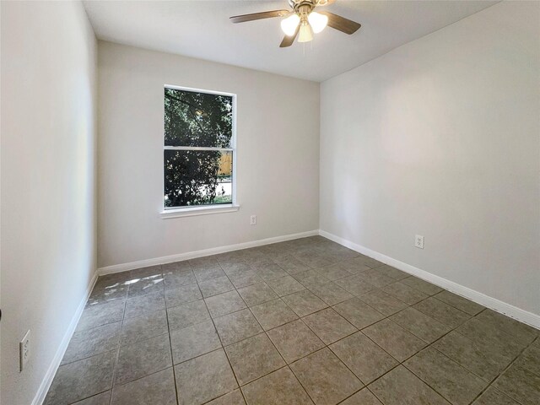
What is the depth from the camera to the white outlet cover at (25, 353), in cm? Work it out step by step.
Edge pixels: (26, 332), (22, 371)
Actual size parallel to the image plane ≈ 18.4 cm
Size in the image = √((26 − 22)² + (371 − 332)²) = 39 px
Focal length ≈ 240 px
Depth = focal length × actual size ÷ size in the image = 240 × 18.4 ÷ 39 = 113.2 cm
